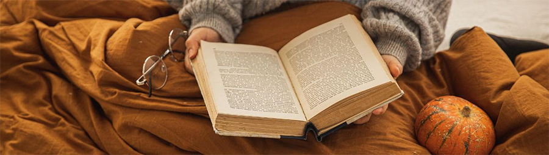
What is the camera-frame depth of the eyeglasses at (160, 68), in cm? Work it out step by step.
Edge pixels: (187, 31), (147, 88)
True span across the view ≈ 15.5 cm
Span in pixels = sqrt((187 - 147)^2 + (88 - 31)^2) = 70 px
Focal length ≈ 430 px
Distance from the camera = focal length * true span / span in pixels = 430 * 15.5 / 70 = 95.2 cm
